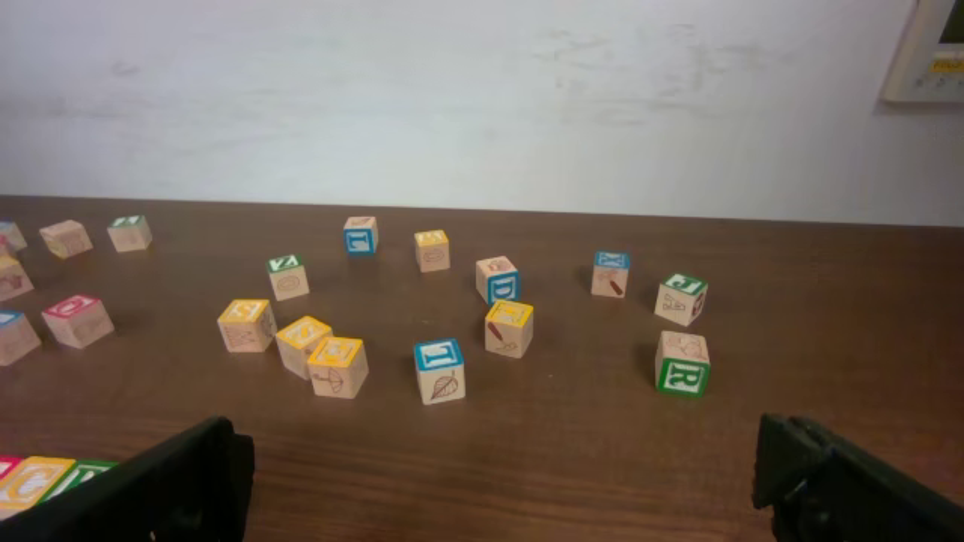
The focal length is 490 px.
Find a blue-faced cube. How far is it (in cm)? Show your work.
Position in the image: (610, 270)
Edge pixels: (608, 295), (613, 253)
Span in pixels = sqrt((613 - 608)^2 + (295 - 253)^2) = 42 px
Real span ≈ 3.9 cm
Distance = focal length * real span / span in pixels = 490 * 3.9 / 42 = 45.5 cm
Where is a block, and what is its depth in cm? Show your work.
Position in the image: (336, 362)
Edge pixels: (307, 364), (367, 370)
Span in pixels = sqrt((367 - 307)^2 + (370 - 364)^2) = 60 px
Real span ≈ 4.3 cm
Distance = focal length * real span / span in pixels = 490 * 4.3 / 60 = 35.1 cm
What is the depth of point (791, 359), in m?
0.370
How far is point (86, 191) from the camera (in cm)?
70.8
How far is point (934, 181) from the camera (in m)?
0.546
